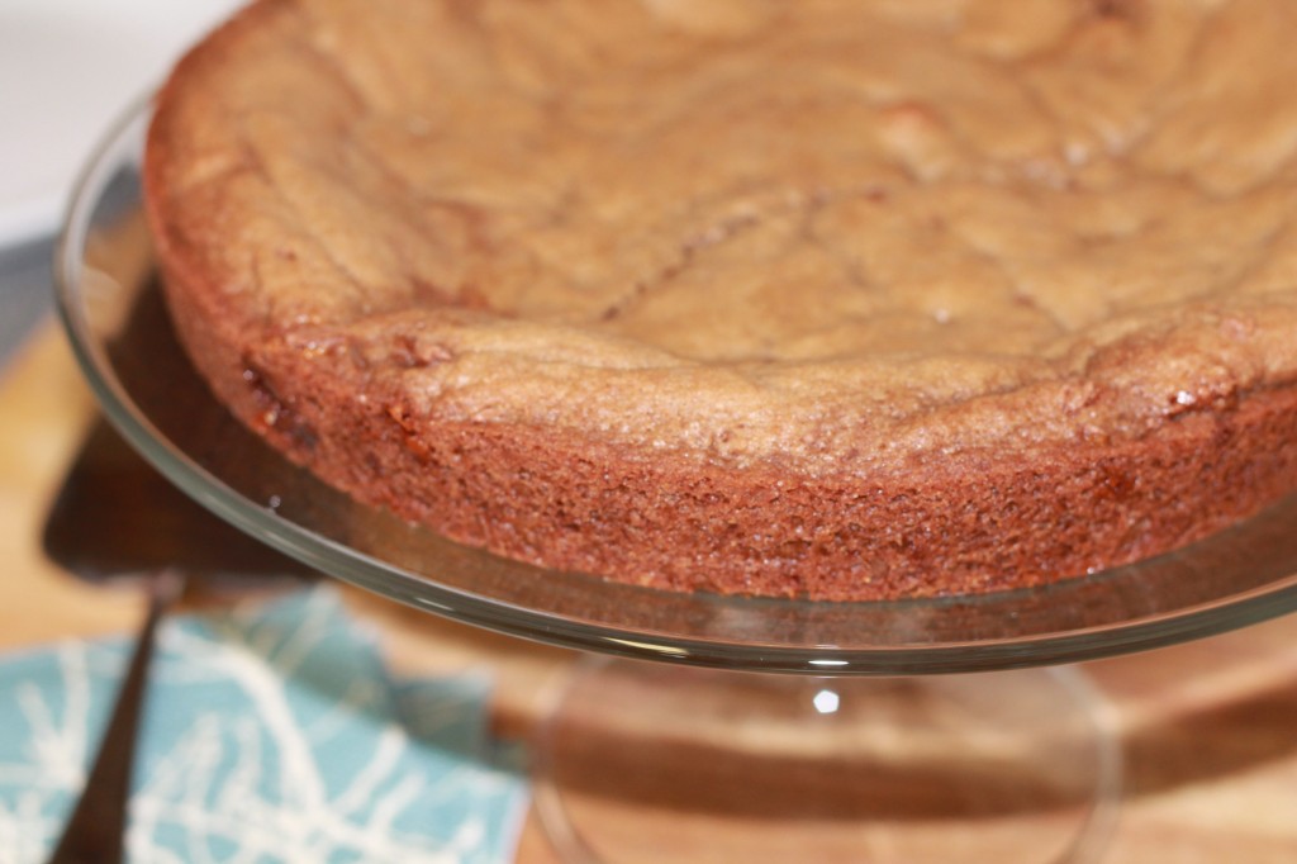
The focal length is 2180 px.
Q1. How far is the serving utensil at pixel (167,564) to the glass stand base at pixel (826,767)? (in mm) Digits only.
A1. 140

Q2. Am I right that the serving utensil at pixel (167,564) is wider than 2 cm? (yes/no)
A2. yes

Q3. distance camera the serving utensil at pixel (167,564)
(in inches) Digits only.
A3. 17.6

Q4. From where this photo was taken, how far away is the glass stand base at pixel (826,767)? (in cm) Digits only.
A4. 43.3

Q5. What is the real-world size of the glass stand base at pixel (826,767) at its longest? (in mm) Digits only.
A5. 115

